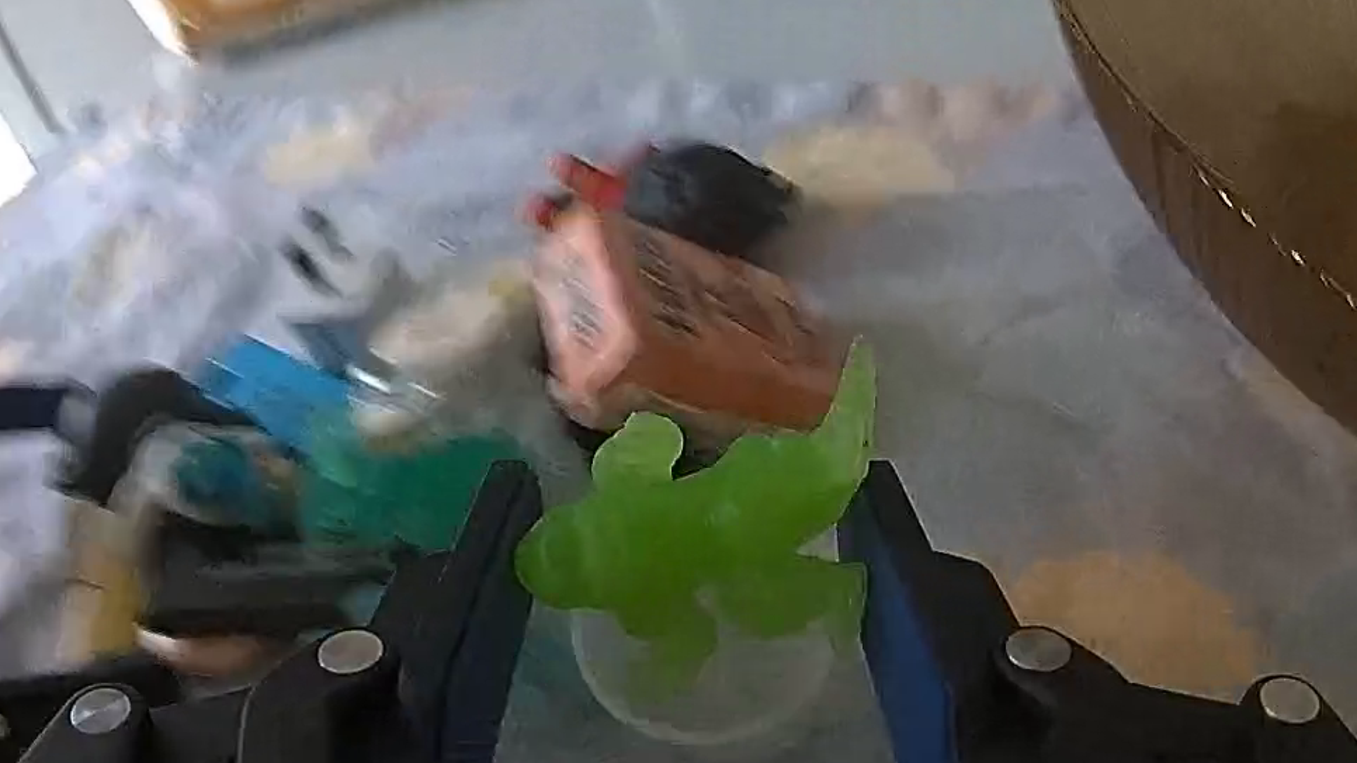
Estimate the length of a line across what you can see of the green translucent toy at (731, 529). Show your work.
Actual size ≈ 4.3 cm
Edge pixels: (534, 594), (856, 489)
Size in pixels = √((856 − 534)² + (594 − 489)²) = 339 px
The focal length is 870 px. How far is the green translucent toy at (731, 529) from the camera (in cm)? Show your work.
Distance from the camera = focal length × actual size / size in pixels = 870 × 4.3 / 339 = 11.0 cm
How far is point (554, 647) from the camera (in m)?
0.15
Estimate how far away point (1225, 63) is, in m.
0.22
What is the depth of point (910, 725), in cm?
7.7
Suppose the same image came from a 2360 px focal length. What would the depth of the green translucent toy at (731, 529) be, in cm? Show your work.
Distance from the camera = focal length × actual size / size in pixels = 2360 × 4.3 / 339 = 29.9 cm
